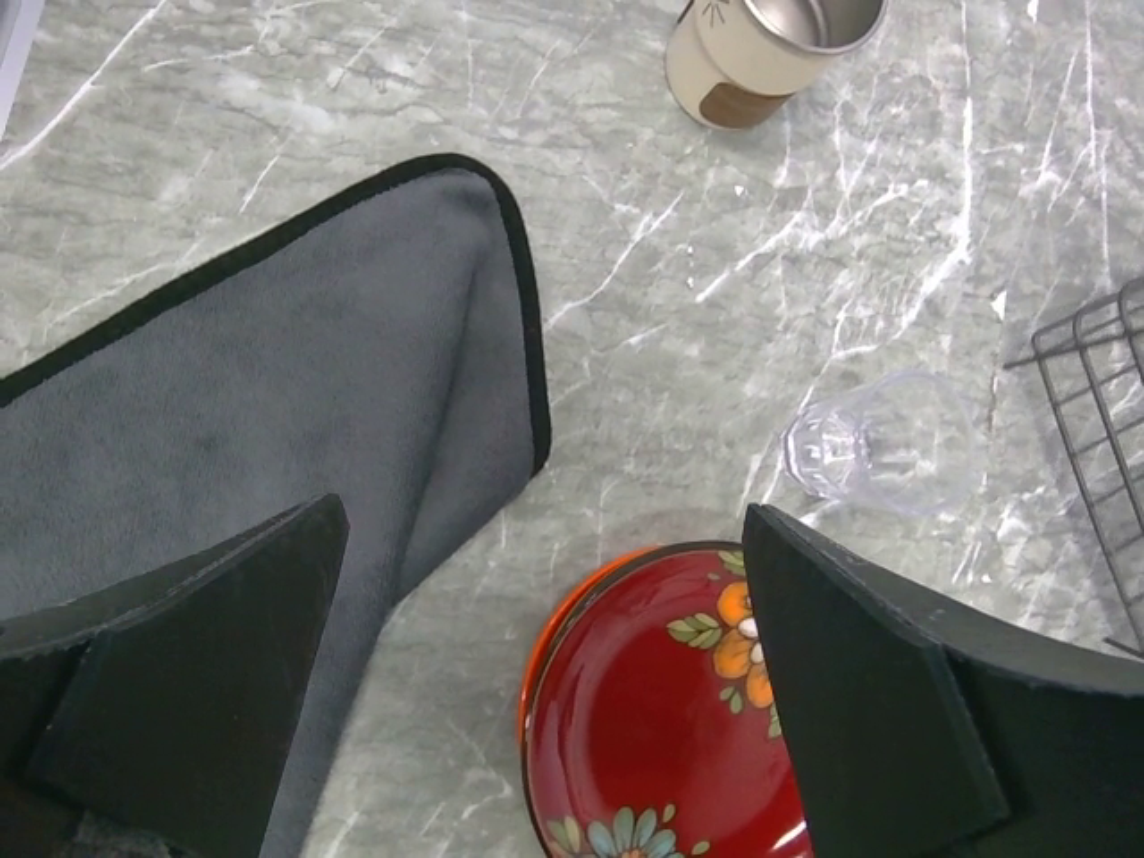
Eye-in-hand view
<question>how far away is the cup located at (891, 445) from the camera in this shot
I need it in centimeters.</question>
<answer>38.5 cm</answer>
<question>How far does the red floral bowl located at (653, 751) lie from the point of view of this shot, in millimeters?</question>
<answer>297 mm</answer>
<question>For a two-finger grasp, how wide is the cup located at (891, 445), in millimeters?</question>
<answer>72 mm</answer>
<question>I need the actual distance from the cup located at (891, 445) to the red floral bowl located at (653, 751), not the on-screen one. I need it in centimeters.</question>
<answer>21.1 cm</answer>
